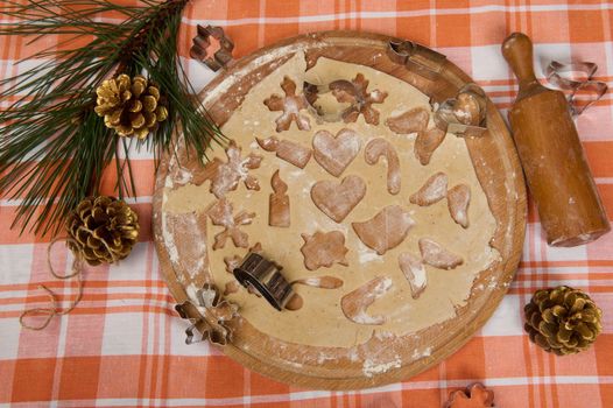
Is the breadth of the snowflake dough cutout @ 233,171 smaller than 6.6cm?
yes
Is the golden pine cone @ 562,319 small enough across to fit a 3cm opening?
no
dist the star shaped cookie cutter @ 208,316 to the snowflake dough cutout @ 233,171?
A straight line from the star shaped cookie cutter @ 208,316 to the snowflake dough cutout @ 233,171 would be 12.8cm long.
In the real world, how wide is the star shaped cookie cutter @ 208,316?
Side to side, the width of the star shaped cookie cutter @ 208,316 is about 5.1cm.
